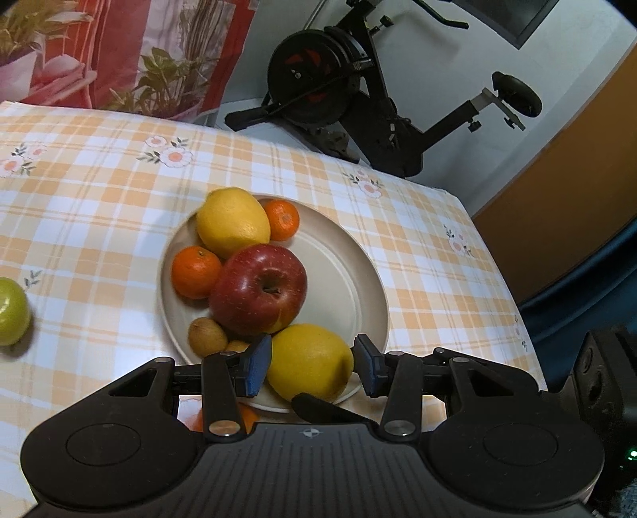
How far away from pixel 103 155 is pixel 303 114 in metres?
1.152

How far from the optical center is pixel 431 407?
25.5 centimetres

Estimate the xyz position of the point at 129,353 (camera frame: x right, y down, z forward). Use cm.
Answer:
(-12.8, 5.9, 17.6)

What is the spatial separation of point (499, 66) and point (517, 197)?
72.6cm

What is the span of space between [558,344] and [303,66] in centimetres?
134.7

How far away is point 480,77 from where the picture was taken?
92.7 cm

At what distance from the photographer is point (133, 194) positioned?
24.4cm

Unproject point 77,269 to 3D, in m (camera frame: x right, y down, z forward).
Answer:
(-0.188, 0.000, 0.184)

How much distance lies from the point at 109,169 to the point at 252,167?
169mm

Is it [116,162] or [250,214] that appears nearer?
[250,214]

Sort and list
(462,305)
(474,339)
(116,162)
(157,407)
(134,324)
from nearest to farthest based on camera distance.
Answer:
(157,407), (134,324), (116,162), (474,339), (462,305)

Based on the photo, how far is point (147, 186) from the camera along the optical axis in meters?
0.257

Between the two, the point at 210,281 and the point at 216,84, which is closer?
the point at 210,281

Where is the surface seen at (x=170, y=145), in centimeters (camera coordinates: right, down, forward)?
(-16.6, -14.7, 30.2)

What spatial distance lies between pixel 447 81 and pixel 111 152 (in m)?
1.329

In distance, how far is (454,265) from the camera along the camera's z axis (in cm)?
40.8

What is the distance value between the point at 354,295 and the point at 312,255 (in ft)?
0.187

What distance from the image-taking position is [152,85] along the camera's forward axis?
55.5 centimetres

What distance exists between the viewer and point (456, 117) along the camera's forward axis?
2.882ft

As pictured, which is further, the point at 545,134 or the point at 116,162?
the point at 545,134

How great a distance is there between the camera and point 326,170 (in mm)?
401

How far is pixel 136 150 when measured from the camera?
0.274 m

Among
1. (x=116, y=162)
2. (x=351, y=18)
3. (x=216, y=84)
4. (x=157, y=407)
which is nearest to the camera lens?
(x=157, y=407)
